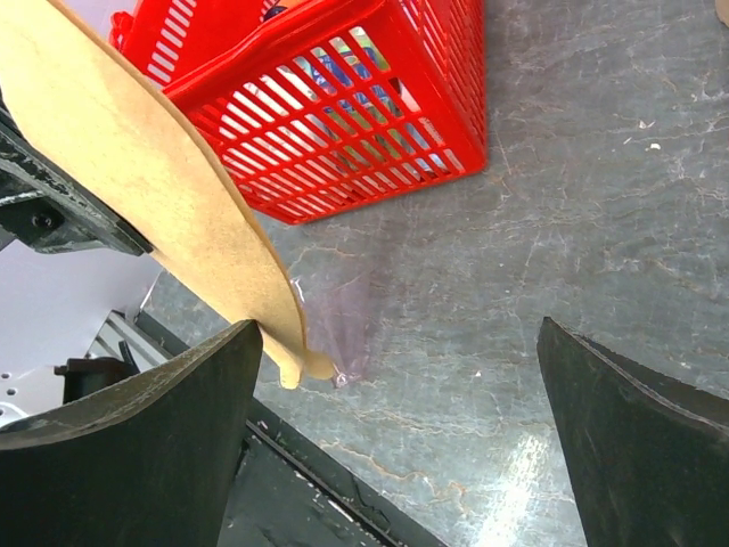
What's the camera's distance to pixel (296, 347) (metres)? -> It's about 0.160 meters away.
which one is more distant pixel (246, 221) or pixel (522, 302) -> Pixel (522, 302) is further.
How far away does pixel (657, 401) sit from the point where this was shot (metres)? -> Its depth is about 0.080 meters.
